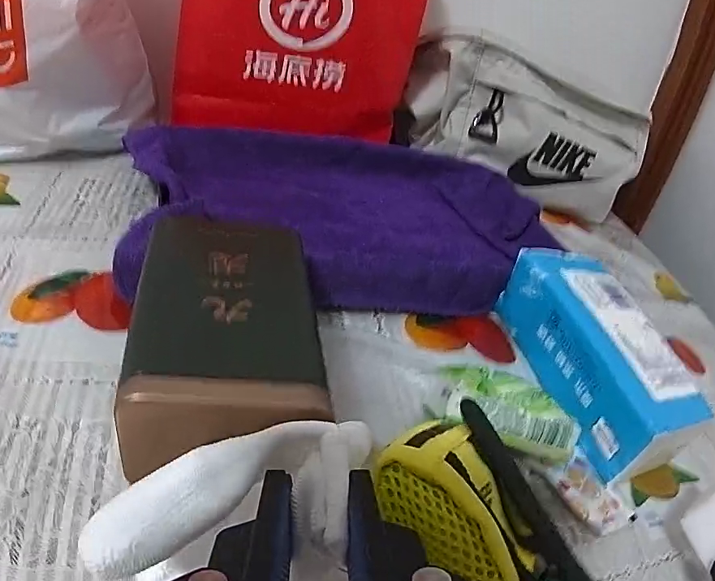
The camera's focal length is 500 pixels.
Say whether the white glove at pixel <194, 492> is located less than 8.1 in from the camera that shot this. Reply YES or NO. YES.
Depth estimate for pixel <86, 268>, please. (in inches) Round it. It's about 11 in away.
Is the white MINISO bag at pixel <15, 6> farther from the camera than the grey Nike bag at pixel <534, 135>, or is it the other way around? The grey Nike bag is deeper.
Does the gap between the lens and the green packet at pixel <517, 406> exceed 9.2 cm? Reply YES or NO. YES.
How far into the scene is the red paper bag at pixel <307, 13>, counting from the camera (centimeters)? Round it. Estimated at 41 cm.
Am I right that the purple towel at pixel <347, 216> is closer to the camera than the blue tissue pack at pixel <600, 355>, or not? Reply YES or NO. NO.
